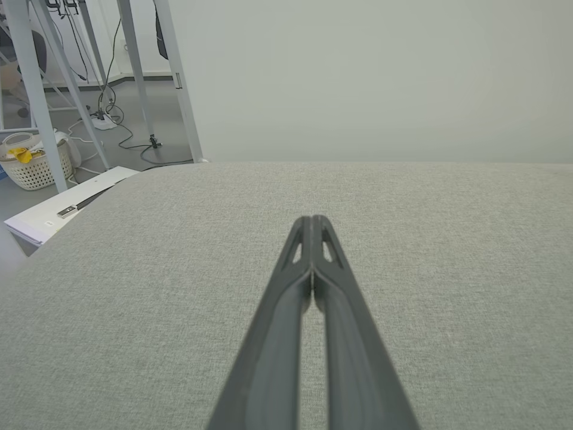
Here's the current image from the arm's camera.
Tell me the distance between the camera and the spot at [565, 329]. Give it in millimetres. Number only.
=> 198
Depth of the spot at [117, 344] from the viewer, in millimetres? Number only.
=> 222
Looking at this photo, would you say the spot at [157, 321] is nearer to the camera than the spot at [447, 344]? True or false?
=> false
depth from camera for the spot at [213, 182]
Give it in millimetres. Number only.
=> 411
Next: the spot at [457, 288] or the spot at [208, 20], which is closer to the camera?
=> spot at [457, 288]
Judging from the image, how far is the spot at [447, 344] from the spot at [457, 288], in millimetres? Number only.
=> 53
